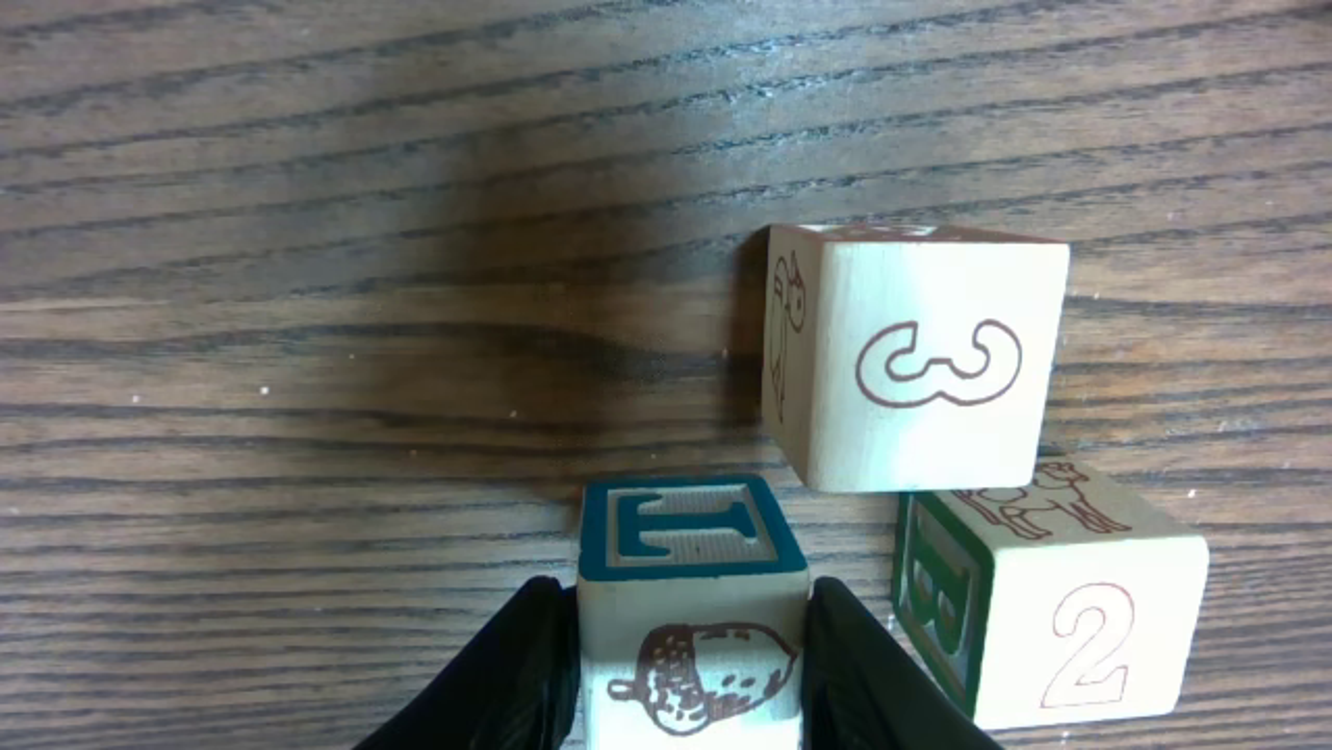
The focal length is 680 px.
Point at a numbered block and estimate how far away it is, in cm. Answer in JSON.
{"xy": [692, 561], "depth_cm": 8.8}
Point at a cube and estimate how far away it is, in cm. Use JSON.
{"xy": [1047, 573], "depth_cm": 8.9}
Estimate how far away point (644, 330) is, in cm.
10.6
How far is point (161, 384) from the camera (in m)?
0.102
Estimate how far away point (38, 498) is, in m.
0.105
